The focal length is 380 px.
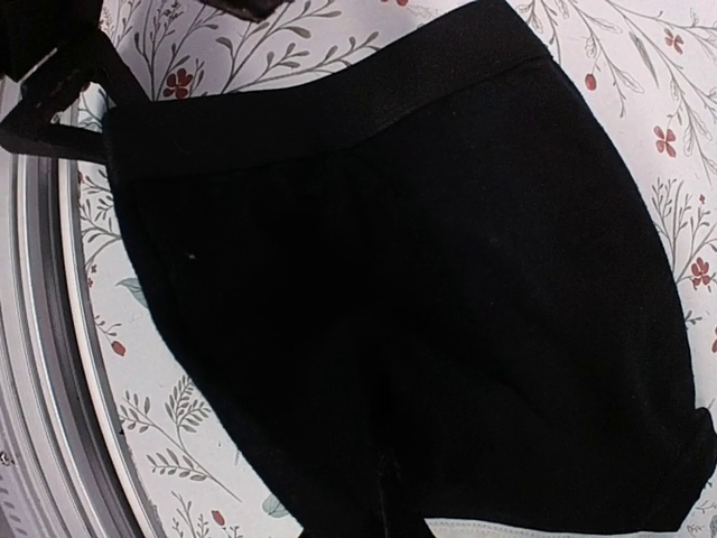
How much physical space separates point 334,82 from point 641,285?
133mm

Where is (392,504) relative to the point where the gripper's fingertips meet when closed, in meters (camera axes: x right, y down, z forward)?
(0.005, -0.006, -0.029)

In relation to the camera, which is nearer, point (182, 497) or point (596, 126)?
point (596, 126)

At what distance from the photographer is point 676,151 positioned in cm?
12.0

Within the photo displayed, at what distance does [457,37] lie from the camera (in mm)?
120

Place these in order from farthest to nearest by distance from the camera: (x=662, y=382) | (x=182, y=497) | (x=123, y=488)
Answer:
(x=123, y=488) > (x=182, y=497) > (x=662, y=382)

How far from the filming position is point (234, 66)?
14.2 cm

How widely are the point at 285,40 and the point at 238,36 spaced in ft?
0.08

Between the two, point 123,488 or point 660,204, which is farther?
point 123,488

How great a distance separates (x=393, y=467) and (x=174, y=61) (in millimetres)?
183

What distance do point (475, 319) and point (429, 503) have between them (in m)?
0.07

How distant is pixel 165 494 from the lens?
0.14 meters

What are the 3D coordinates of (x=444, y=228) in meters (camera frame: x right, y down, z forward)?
(0.027, -0.012, 0.119)

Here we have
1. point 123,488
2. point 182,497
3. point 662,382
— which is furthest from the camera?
point 123,488

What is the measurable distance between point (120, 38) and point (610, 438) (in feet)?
0.94

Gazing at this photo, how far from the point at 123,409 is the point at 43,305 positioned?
0.261 feet

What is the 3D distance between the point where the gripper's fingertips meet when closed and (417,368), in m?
0.04

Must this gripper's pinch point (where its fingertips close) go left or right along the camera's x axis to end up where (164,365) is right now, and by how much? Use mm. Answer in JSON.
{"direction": "left", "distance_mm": 83}

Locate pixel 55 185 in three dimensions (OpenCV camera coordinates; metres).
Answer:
(-0.181, -0.048, 0.172)

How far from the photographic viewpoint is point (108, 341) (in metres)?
0.14

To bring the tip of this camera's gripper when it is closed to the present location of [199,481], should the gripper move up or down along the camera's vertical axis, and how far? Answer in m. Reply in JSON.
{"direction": "down", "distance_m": 0.041}

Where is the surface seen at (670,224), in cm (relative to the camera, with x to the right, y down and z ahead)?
(12.7, -1.7, 12.0)

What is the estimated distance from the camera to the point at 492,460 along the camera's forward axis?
0.11 metres

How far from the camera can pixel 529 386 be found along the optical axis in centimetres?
11.3

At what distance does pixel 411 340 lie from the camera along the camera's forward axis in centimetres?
12.1

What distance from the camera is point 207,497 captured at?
0.14 meters

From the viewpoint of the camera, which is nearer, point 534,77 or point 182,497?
point 534,77
